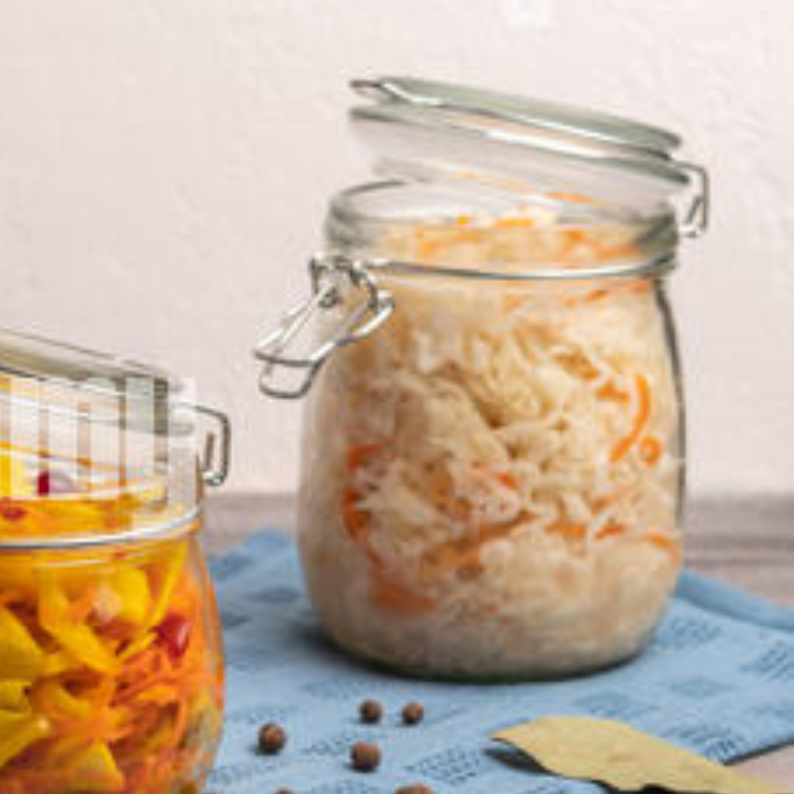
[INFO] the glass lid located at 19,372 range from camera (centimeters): 81.7
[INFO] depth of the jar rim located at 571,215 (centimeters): 96.6
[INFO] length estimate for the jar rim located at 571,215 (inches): 4.0
